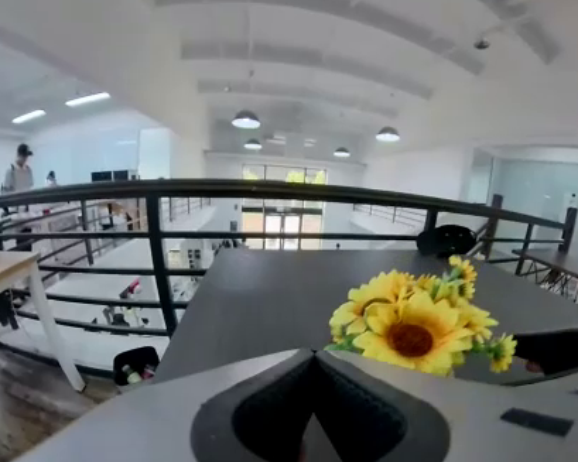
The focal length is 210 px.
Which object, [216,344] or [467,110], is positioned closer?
[216,344]

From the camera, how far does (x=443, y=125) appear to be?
4.238 metres

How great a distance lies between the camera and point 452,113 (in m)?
3.935

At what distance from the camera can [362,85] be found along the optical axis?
4.536 m

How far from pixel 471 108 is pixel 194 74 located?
6.353m

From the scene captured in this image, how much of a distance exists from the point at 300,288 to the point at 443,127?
231.45 inches

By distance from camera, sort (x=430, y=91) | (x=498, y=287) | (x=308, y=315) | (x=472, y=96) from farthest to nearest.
(x=430, y=91) → (x=472, y=96) → (x=498, y=287) → (x=308, y=315)

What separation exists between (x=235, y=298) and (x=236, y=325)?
10.9cm

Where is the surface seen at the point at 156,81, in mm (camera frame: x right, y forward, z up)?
(-2409, 3178, 2683)

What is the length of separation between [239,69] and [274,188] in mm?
5004

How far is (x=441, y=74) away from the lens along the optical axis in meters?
3.431

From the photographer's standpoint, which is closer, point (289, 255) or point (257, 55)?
point (289, 255)

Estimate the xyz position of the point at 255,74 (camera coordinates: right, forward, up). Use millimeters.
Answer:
(-850, 4454, 3652)

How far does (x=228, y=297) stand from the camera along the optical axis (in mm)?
533

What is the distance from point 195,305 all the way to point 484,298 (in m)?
0.879

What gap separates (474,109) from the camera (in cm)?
344.0

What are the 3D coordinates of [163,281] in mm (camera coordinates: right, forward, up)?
(-599, 939, -232)

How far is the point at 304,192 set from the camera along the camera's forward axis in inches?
36.11

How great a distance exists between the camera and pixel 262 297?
0.547 meters

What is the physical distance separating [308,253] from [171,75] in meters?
4.882

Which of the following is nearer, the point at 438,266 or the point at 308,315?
the point at 308,315

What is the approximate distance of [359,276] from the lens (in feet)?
2.300

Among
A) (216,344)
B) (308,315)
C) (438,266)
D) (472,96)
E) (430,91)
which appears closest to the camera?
(216,344)
